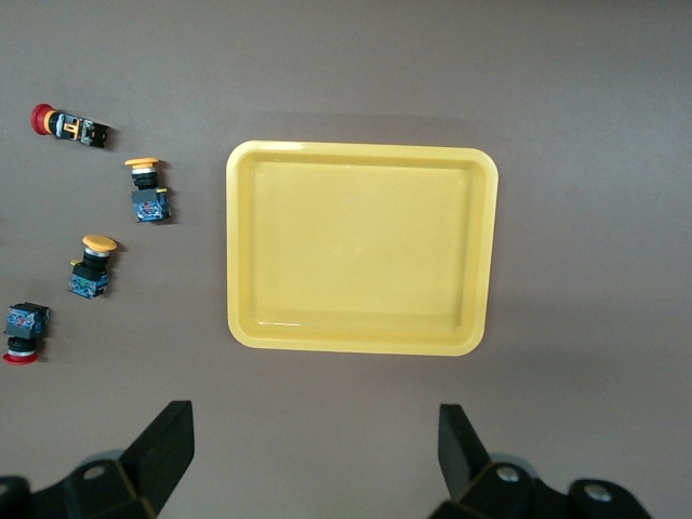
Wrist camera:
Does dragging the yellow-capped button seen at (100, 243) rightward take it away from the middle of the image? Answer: no
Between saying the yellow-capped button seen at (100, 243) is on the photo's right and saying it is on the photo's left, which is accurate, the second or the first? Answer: the second
